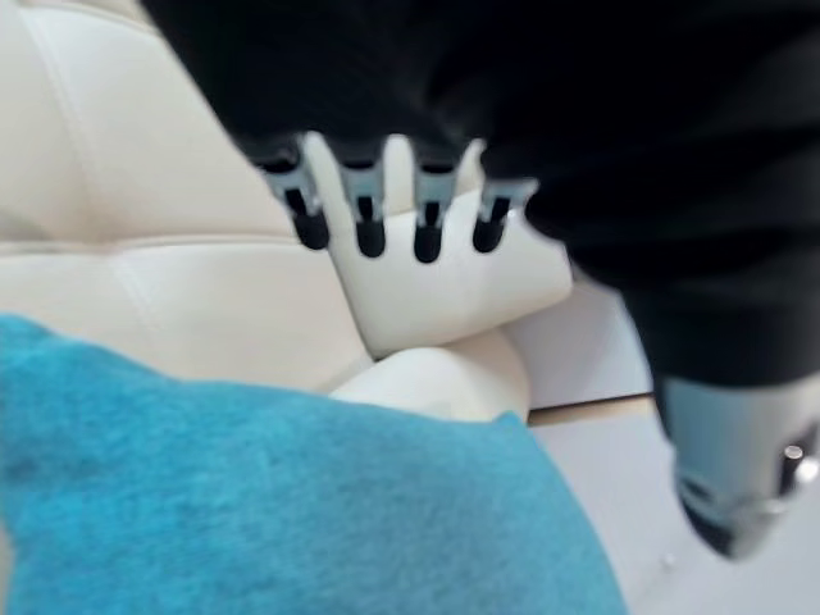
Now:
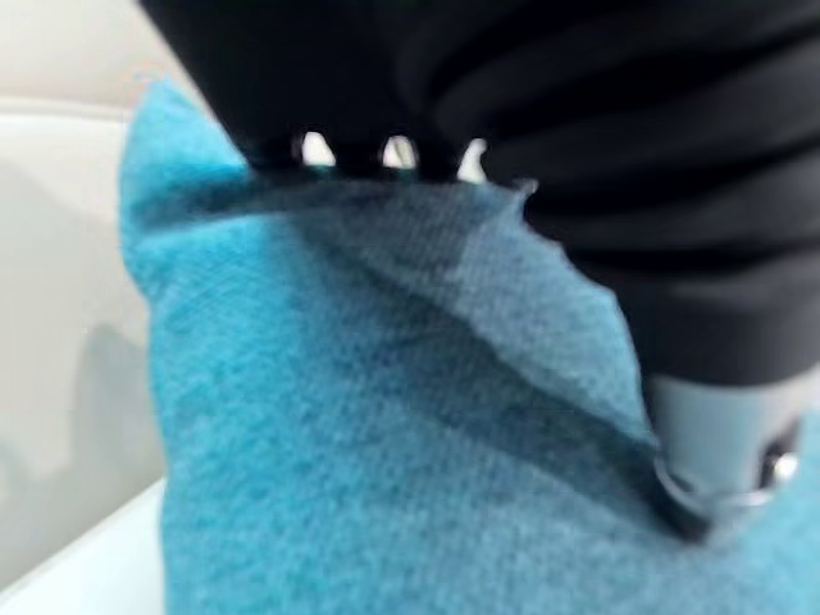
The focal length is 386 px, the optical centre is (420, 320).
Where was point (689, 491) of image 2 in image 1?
on the gripper
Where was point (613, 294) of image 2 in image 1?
on the gripper
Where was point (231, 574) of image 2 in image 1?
out of view
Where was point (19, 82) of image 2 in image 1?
out of view
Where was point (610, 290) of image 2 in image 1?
on the gripper
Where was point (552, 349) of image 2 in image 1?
out of view
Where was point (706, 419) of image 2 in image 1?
on the gripper
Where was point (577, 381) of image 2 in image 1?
out of view
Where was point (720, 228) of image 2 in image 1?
on the gripper
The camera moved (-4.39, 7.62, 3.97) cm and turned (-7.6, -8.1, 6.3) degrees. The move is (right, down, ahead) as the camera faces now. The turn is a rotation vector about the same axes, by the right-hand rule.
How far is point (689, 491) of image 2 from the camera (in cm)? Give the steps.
Match in image 1: it moves with the camera, so can't triangulate
Estimated depth ≈ 7.7 cm
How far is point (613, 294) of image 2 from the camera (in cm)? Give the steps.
Match in image 1: it moves with the camera, so can't triangulate
Estimated depth ≈ 6.2 cm
